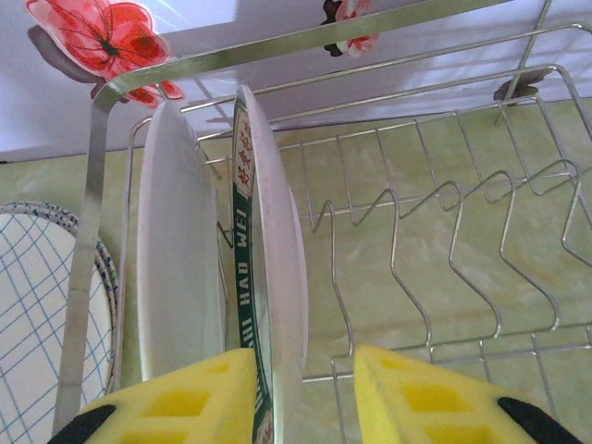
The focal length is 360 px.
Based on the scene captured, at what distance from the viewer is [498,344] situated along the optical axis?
23.8 cm

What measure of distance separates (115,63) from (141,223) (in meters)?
0.20

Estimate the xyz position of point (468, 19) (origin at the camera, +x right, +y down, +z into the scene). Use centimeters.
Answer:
(10.3, -12.3, 21.5)

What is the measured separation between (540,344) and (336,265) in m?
0.14

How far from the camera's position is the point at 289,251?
10.8 cm

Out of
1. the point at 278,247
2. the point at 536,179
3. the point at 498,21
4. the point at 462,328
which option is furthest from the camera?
the point at 536,179

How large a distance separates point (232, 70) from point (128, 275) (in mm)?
184

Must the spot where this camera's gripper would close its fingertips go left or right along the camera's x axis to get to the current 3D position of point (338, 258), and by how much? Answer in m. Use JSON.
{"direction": "right", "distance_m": 0.028}

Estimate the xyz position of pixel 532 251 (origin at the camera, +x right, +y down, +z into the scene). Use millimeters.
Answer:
(165, 20, 252)

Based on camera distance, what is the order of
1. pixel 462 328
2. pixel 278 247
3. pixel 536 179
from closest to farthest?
1. pixel 278 247
2. pixel 462 328
3. pixel 536 179

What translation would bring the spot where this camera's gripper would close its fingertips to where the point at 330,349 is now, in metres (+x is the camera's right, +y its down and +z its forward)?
(0.021, 0.053, 0.162)

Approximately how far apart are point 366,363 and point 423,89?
24.0cm

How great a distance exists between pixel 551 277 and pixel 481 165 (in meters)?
0.09

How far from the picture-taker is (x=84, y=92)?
27.3 centimetres

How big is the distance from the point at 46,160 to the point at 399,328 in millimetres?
364

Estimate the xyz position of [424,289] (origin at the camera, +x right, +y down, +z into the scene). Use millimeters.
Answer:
(90, 48, 257)

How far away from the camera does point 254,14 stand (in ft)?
0.70

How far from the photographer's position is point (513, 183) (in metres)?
0.26

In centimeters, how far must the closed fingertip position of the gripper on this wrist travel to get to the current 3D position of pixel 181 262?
5.2

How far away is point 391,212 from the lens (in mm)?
278

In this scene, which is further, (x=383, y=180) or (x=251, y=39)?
(x=383, y=180)

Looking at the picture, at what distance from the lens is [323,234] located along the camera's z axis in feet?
0.93

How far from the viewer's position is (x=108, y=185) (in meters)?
0.33

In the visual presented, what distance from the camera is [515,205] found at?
0.864ft

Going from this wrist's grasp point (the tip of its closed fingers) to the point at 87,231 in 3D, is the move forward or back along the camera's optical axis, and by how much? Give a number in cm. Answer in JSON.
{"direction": "forward", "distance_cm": 10.1}

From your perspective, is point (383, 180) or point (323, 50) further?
point (383, 180)

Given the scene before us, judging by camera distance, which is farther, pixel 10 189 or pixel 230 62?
pixel 10 189
